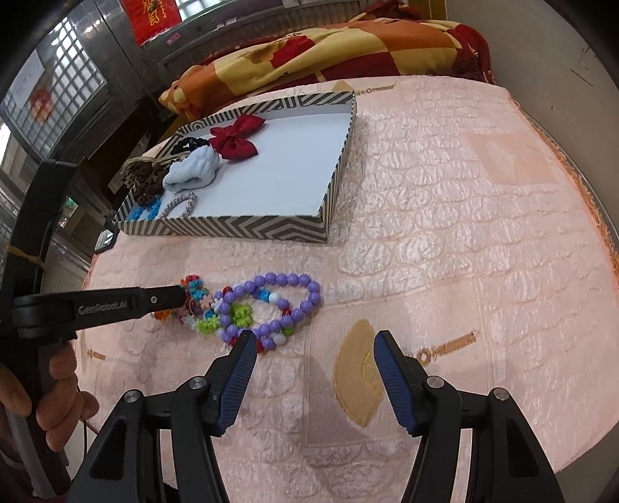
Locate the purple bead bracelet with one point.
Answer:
(288, 306)

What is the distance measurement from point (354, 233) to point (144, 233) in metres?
0.272

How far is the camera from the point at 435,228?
0.178 meters

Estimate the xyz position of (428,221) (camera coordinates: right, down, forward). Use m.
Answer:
(0.098, -0.044, 0.182)

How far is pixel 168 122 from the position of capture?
2.107 feet

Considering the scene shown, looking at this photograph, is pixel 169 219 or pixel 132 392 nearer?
pixel 132 392

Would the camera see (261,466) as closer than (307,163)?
Yes

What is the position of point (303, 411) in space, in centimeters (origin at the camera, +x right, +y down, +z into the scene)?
(-0.5, 9.3, 14.2)

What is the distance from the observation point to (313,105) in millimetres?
277

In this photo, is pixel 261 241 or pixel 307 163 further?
pixel 307 163

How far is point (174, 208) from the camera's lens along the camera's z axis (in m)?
0.273

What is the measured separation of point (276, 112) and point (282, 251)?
0.808ft

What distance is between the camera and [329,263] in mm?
186

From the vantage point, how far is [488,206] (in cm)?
17.4

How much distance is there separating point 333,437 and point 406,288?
0.116 meters

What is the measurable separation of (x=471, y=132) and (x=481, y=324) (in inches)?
10.10

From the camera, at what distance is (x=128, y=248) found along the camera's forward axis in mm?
270

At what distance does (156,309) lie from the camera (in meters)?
0.150
